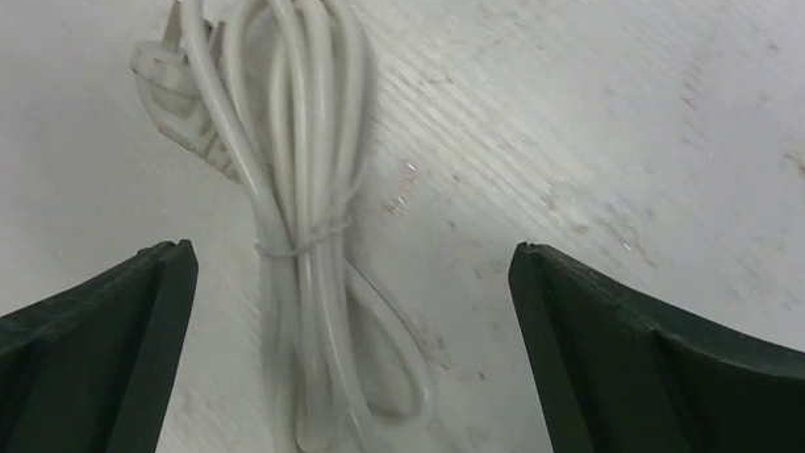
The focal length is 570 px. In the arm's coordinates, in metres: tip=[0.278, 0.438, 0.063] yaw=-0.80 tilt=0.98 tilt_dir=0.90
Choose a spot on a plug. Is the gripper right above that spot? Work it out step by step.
Plug: at (171, 102)
Spot straight below the gripper: (382, 249)
Error right in the image ~ -0.081 m
Error up in the image ~ 0.055 m
Image right, in the arm's axes = (cos(yaw), sin(yaw)) = (cos(-0.80), sin(-0.80)) = (0.697, -0.717)
Image up, in the arm's axes = (-sin(yaw), cos(yaw)) = (0.717, 0.697)
Move = error right * image right + error up * image up = -0.081 * (0.697, -0.717) + 0.055 * (0.717, 0.697) = (-0.017, 0.096) m
Target = tip + move = (0.278, 0.438) + (-0.017, 0.096) = (0.261, 0.534) m
Length of the move = sqrt((-0.017)**2 + 0.096**2) = 0.097 m
Lined up (within 0.02 m)? 0.097 >= 0.02, so no
